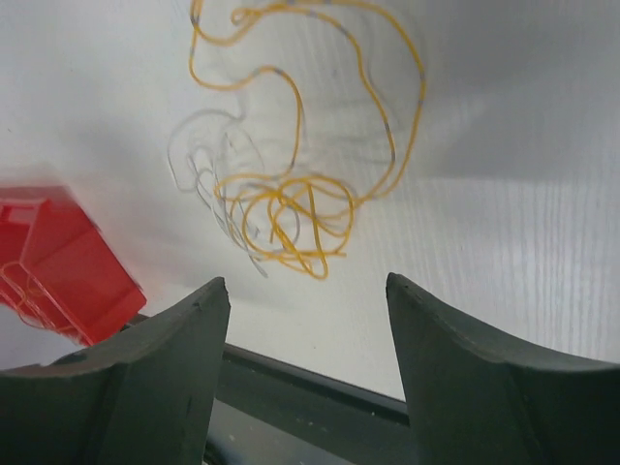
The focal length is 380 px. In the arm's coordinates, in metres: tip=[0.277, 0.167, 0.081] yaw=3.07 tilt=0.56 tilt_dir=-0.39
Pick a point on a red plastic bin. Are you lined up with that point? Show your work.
Red plastic bin: at (65, 283)
Going straight down, the gripper lands at: (379, 193)
Error right in the picture: about -0.306 m
Error up in the picture: about -0.181 m
Picture right, in the arm's axes = (cos(yaw), sin(yaw)) = (cos(3.07), sin(3.07)) = (-0.997, 0.072)
Picture up, in the arm's axes = (-sin(yaw), cos(yaw)) = (-0.072, -0.997)
Move = error right * picture right + error up * picture up = -0.306 * (-0.997, 0.072) + (-0.181) * (-0.072, -0.997) = (0.318, 0.158) m
Goal = tip + move = (0.277, 0.167) + (0.318, 0.158) = (0.595, 0.325) m
Distance to move = sqrt(0.318^2 + 0.158^2) = 0.355 m
Lined up (within 0.02 m)? 0.355 >= 0.02, so no
